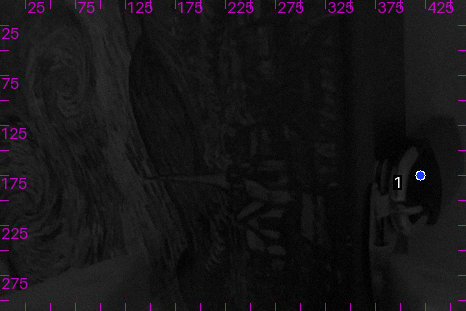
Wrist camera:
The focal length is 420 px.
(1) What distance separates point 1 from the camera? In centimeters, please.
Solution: It's about 9.8cm away.
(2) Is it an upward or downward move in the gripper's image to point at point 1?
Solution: Go up.
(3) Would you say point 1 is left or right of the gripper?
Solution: Going by the photo, right.
